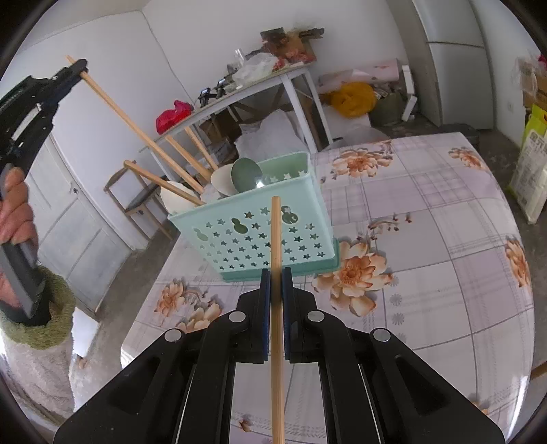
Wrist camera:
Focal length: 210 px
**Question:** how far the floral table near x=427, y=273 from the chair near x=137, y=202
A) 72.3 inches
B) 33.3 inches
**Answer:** A

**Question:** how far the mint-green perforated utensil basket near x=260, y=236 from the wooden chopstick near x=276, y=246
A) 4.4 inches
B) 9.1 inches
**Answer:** A

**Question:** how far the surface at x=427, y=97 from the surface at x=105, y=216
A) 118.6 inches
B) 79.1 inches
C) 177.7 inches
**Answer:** A

